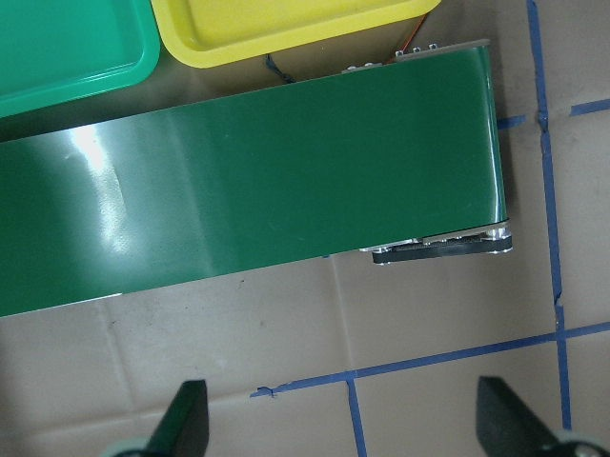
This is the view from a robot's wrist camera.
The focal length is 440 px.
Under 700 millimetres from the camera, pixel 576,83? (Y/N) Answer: Y
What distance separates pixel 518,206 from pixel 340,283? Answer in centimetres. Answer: Around 20.1 centimetres, point to point.
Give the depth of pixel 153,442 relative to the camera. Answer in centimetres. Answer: Roughly 11.0 centimetres.
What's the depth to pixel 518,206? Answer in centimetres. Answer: Maybe 45.7 centimetres.
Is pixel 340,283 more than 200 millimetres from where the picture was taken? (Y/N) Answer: Y
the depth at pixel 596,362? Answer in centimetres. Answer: I'd say 49.5 centimetres.
